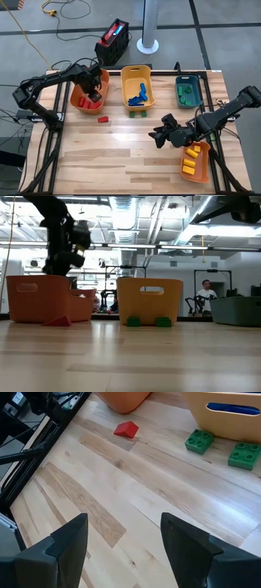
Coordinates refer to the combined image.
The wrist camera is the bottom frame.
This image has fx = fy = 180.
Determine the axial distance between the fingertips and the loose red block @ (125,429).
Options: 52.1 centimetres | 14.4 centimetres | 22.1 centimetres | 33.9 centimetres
33.9 centimetres
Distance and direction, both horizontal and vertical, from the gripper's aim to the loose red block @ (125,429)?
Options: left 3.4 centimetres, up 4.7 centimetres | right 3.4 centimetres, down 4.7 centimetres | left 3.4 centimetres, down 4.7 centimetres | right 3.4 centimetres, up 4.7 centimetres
right 3.4 centimetres, up 4.7 centimetres
